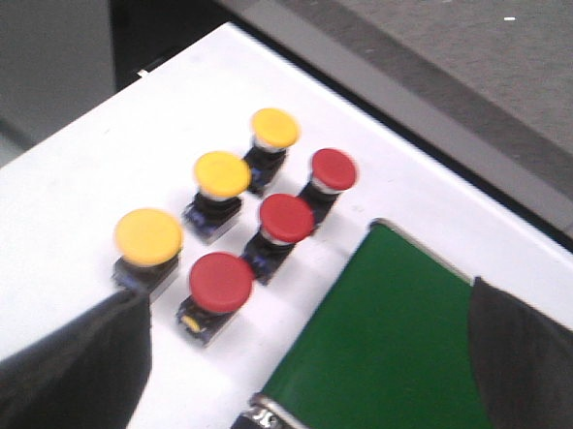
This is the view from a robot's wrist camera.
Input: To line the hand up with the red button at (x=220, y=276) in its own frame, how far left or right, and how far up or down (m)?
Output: 0.051 m to the left, then 0.063 m down
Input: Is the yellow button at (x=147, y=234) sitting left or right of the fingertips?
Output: left
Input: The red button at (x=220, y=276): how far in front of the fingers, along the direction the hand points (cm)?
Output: about 15.5 cm
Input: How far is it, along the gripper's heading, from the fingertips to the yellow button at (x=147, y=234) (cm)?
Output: about 16.4 cm
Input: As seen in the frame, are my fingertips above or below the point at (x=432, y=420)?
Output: above
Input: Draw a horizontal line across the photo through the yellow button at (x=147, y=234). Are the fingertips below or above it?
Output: below
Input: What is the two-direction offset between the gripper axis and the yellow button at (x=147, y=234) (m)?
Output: 0.093 m to the left, then 0.039 m down
